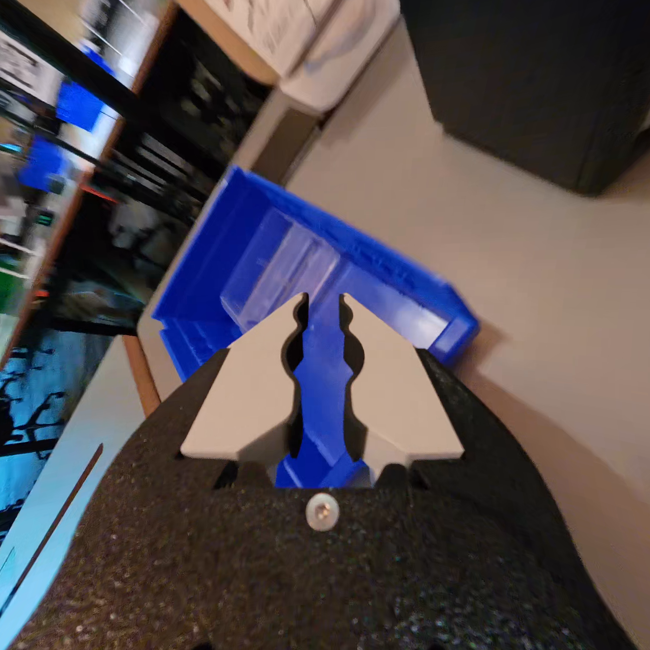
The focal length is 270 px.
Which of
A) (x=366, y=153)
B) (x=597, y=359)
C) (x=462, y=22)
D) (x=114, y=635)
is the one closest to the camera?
(x=114, y=635)

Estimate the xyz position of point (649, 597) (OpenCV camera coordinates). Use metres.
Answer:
(0.187, 0.157, 0.157)

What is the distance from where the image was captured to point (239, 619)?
3.9 cm

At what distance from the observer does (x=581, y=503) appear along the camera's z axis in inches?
7.04

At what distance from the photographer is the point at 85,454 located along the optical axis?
0.56m

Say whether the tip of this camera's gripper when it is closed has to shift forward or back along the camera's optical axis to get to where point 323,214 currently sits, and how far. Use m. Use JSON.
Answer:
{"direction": "forward", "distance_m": 0.060}

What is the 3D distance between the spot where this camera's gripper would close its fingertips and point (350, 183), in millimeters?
250

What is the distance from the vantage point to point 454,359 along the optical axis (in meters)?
0.21

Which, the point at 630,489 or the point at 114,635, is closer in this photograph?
the point at 114,635

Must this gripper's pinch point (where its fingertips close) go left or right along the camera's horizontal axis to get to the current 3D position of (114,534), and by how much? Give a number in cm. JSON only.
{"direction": "left", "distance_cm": 3.9}

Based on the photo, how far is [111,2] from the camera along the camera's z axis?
3.539 ft

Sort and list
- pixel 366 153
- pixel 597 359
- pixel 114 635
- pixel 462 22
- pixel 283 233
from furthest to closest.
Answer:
1. pixel 283 233
2. pixel 366 153
3. pixel 597 359
4. pixel 462 22
5. pixel 114 635

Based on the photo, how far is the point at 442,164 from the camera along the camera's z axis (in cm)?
27.7

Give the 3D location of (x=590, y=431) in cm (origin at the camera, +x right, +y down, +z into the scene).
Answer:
(17.8, 7.1, 18.2)

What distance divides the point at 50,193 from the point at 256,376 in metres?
1.88

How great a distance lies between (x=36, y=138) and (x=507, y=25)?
194.1 centimetres

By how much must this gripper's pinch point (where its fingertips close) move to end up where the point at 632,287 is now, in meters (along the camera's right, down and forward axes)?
(0.207, -0.011, 0.032)

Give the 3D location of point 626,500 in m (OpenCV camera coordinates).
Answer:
(0.186, 0.108, 0.168)

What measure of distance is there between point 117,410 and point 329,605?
0.63m

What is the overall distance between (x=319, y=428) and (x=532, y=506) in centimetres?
25.8

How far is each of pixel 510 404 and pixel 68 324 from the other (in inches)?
97.27

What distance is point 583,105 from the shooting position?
0.496 ft

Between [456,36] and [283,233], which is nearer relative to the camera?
[456,36]

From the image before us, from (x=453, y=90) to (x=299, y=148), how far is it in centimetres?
24.9

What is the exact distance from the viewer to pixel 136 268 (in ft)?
7.61

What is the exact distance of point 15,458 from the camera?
337.0cm

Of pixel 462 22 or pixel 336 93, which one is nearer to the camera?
pixel 462 22
